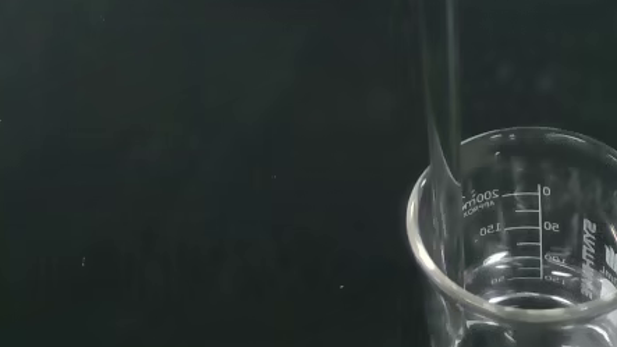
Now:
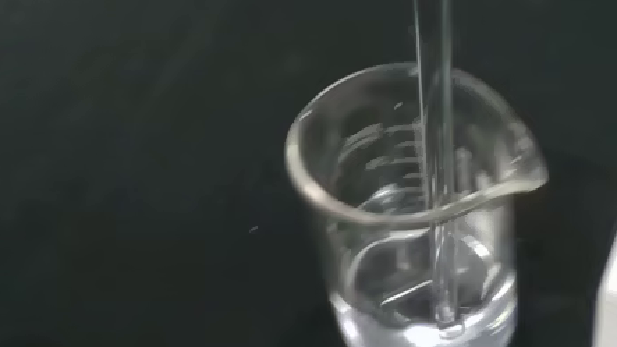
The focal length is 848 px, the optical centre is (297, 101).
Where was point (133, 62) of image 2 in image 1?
[208, 96]
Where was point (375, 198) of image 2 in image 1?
[484, 266]
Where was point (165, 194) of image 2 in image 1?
[244, 243]
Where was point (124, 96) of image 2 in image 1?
[200, 133]
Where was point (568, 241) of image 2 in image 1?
out of view
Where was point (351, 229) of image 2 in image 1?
[474, 318]
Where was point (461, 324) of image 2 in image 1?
out of view
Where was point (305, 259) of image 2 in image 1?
[398, 325]
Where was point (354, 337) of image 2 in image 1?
out of view
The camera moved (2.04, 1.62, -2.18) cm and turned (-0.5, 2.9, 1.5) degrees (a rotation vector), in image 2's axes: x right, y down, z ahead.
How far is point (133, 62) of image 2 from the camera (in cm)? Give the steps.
Match in image 1: (208, 96)
Lens distortion: small
Without the rotation = (208, 96) rotated by (0.5, -2.9, -1.5) degrees = (164, 91)
Parallax in x = 164 - 133 = 31 px
Pixels from centre = 164 - 297 = -133 px
Depth = (focal length * move right - pixels from centre * move ahead) / parallax = (848 * 2.04 - (-133) * (-2.18)) / 31 = (1729.92 - 289.94) / 31 = 1439.98 / 31 = 46.5 cm
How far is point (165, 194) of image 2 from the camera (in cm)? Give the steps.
Match in image 1: (244, 243)
Lens distortion: small
Without the rotation = (244, 243) rotated by (0.5, -2.9, -1.5) degrees = (205, 238)
Parallax in y = 238 - 194 = 44 px
Pixels from centre = 238 - 101 = 137 px
Depth = (focal length * move down - pixels from centre * move ahead) / parallax = (848 * 1.62 - 137 * (-2.18)) / 44 = (1373.76 - (-298.66)) / 44 = 1672.42 / 44 = 38.0 cm
